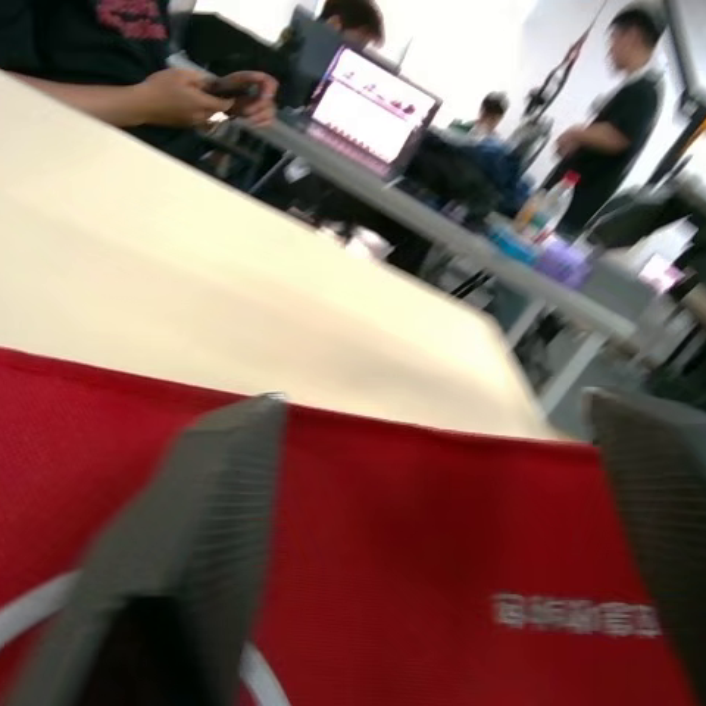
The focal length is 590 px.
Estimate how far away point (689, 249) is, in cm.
26.1
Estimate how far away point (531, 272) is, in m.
1.089
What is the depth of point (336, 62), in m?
1.274
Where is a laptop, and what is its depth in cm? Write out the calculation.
Position in the image: (369, 113)
Edges: (319, 85), (420, 144)
Size in pixels = √((420 - 319)² + (144 - 85)²) = 117 px
Physical size ≈ 26.3 cm
Depth = focal length · physical size / size in pixels = 590 · 26.3 / 117 = 132.6 cm
